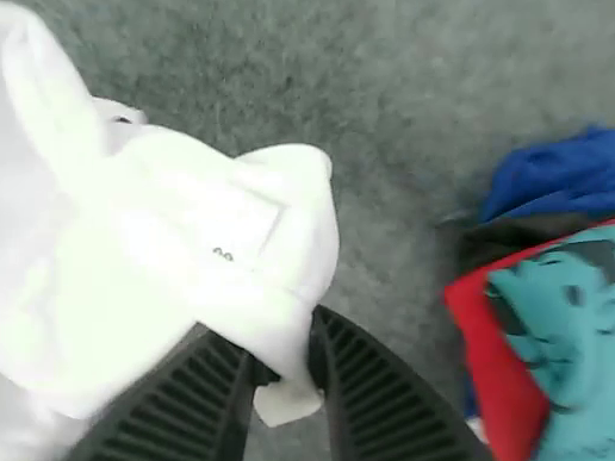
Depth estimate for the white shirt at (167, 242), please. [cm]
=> Roughly 12.1 cm.
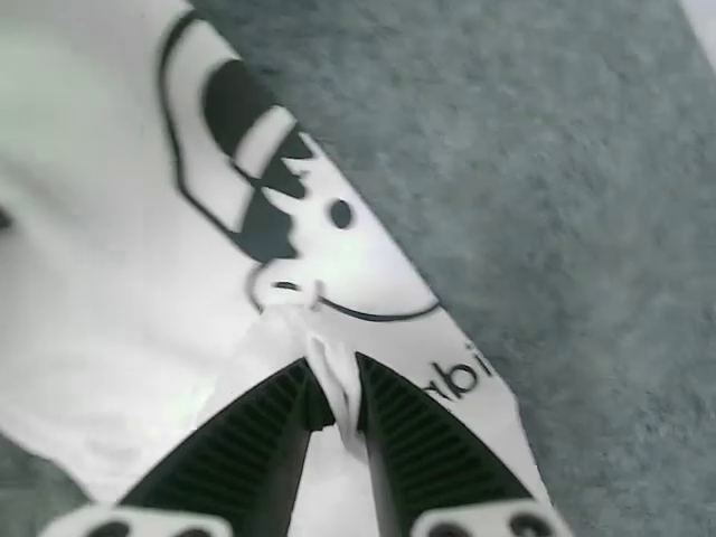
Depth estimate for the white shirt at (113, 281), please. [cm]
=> Roughly 17.3 cm.
